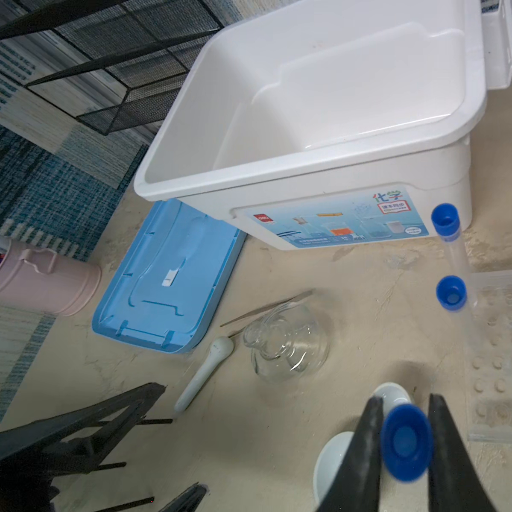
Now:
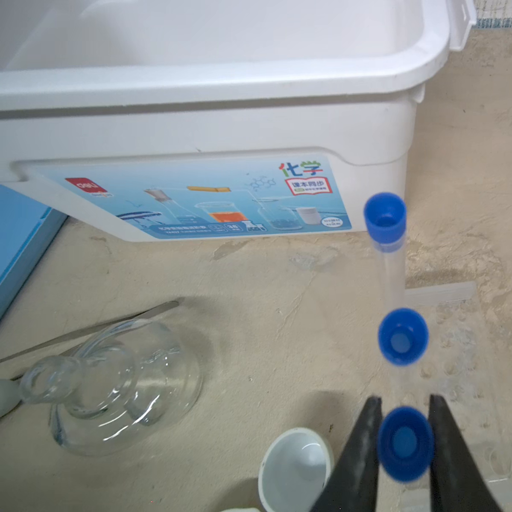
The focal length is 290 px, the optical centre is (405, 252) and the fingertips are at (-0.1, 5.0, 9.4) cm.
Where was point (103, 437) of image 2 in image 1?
[277, 373]
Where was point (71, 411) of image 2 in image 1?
[262, 354]
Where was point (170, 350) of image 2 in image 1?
[310, 324]
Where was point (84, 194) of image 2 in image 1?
[261, 223]
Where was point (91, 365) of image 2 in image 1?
[272, 328]
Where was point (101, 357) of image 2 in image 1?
[276, 324]
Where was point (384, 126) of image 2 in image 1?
[443, 162]
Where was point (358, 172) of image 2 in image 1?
[428, 194]
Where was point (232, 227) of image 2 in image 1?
[343, 238]
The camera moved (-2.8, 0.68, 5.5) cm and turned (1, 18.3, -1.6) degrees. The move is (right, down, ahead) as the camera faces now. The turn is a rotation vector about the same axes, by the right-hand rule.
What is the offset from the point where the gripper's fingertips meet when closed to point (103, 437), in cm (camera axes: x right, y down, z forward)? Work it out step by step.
Same point in image 1: (277, 373)
Lens distortion: small
Corrected for the turn = (277, 373) rotated by (-1, -18.3, 1.6) degrees = (136, 403)
Parallax in y = 403 - 437 = -34 px
Pixels from centre = 403 - 252 = 151 px
Depth = (focal length * move down - pixels from centre * move ahead) / parallax = (290 * 0.68 - 151 * 5.5) / (-34) = (197.2 - 830.5) / (-34) = -633.3 / (-34) = 18.6 cm
Right of the camera ~ -19.5 cm
Down from the camera ~ 11.1 cm
Offset = (right, down, depth) - fingertips = (-19.5, 11.1, 18.6) - (-0.1, 5.0, 9.4) = (-19.4, 6.1, 9.2) cm
Between the fingers? no
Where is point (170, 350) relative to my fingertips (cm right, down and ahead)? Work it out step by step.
Same point in image 1: (310, 324)
Lens distortion: small, but non-square pixels can throw off triangulation
Estimated depth ~ 21.7 cm
Right of the camera ~ -17.7 cm
Down from the camera ~ 6.9 cm
Offset = (right, down, depth) - fingertips = (-17.7, 6.9, 21.7) - (-0.1, 5.0, 9.4) = (-17.6, 1.9, 12.3) cm
Between the fingers? no
